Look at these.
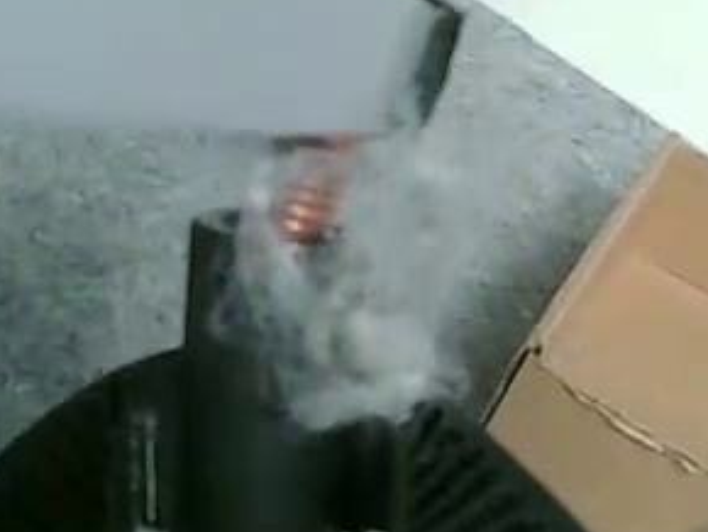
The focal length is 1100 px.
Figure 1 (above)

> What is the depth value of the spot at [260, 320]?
10.7 cm.
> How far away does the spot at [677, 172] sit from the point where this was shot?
38.4 cm.
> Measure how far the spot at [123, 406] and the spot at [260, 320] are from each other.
1.9 cm.
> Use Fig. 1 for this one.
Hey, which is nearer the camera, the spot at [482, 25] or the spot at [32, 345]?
The spot at [32, 345].
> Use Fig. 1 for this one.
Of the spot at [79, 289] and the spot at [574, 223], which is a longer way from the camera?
The spot at [574, 223].
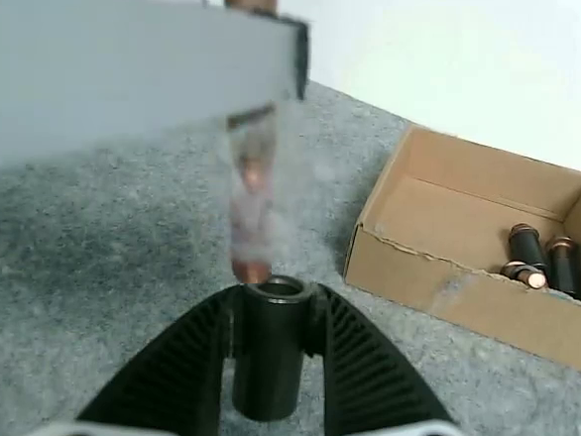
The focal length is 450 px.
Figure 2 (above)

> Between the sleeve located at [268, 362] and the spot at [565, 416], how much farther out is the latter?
11.5 cm.
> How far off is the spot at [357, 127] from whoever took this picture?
46.5 cm.
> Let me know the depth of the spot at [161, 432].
7.3 cm.
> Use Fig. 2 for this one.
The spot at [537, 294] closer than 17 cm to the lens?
No.
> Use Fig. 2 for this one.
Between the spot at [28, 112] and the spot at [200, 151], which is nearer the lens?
The spot at [28, 112].
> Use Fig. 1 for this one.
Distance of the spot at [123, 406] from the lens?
11.6 cm.
